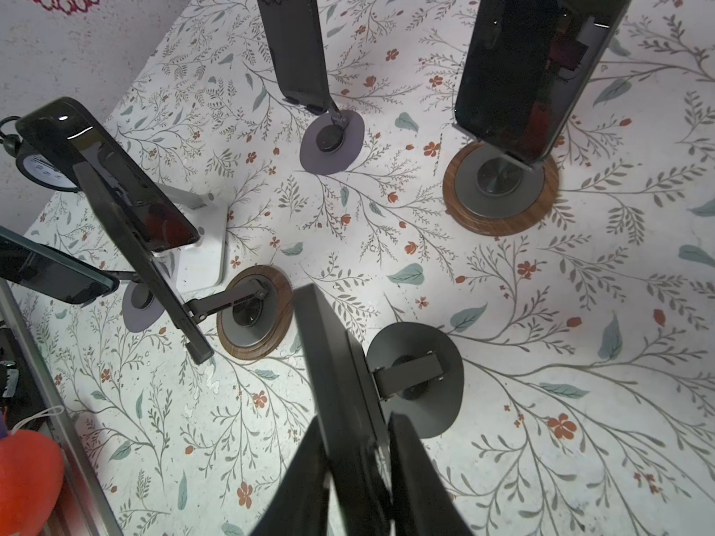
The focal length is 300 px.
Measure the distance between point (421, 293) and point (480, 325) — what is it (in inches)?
2.10

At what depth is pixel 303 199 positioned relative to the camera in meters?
0.343

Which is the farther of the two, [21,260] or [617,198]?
[21,260]

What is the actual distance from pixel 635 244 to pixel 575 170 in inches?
2.75

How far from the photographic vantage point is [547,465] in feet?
0.668

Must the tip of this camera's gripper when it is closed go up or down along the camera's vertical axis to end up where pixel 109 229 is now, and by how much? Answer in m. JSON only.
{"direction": "up", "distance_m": 0.067}

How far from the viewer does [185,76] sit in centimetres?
50.8

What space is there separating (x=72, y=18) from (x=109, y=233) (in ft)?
2.187

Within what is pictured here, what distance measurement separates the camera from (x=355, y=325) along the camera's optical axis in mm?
278

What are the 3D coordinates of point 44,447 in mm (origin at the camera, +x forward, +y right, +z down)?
(328, -333, 179)

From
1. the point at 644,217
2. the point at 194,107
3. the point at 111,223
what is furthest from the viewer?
the point at 194,107

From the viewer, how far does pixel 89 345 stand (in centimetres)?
40.7

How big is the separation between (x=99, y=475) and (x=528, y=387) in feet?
1.467

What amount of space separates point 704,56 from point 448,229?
0.779 ft

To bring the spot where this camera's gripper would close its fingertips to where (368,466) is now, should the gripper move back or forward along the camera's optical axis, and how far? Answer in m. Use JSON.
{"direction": "back", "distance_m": 0.020}

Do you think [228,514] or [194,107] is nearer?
[228,514]

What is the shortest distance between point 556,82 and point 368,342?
215mm

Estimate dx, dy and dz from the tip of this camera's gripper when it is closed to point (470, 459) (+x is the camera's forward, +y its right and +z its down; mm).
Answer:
(124, 82, 82)

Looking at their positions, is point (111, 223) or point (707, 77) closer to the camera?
point (111, 223)

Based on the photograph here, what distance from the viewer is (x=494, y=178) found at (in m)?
0.255

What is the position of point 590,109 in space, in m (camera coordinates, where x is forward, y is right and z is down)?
(0.254, 0.203, -0.130)

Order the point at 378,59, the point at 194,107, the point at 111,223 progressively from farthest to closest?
the point at 194,107 > the point at 378,59 > the point at 111,223

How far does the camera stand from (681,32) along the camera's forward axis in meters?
0.244

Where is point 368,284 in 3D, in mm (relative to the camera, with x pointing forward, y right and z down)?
(285, 11, 14)

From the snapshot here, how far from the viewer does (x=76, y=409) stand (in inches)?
15.05

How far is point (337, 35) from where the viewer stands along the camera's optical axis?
1.305ft

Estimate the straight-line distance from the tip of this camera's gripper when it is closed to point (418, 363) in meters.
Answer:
0.127
